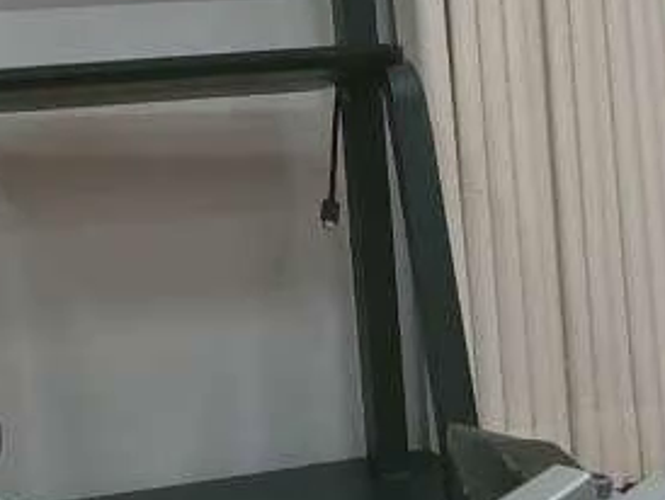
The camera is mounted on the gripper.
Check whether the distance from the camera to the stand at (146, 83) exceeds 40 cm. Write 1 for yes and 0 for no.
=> 1
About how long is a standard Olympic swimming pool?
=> A standard Olympic swimming pool is 50 metres long.
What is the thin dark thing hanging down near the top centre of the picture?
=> It is a short dark cable with a small connector on its end.
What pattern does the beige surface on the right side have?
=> Vertical lines or folds
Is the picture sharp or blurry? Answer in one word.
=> Blurry
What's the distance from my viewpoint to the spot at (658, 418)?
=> About 128.4 cm
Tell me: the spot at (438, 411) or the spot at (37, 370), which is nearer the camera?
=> The spot at (438, 411)
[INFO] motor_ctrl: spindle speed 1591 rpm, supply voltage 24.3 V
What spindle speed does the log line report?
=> 1591 rpm
